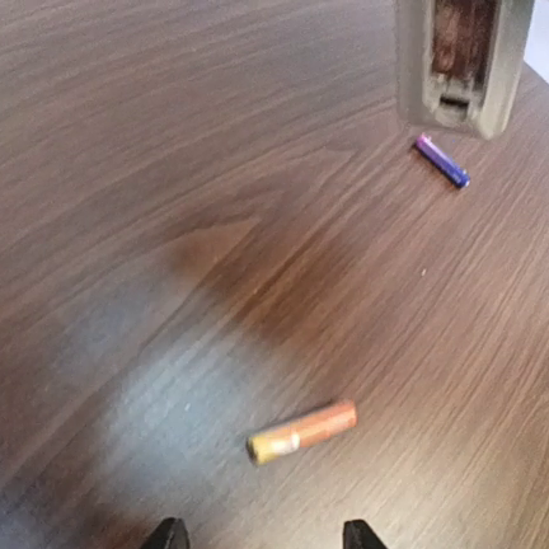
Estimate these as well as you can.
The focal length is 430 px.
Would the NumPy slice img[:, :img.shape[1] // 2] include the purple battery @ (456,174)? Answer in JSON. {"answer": "no"}
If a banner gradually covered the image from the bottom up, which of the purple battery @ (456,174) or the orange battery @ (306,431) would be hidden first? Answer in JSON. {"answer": "the orange battery"}
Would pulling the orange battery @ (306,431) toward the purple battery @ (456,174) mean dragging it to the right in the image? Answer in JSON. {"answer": "yes"}
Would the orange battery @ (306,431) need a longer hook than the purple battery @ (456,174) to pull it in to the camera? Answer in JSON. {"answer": "no"}
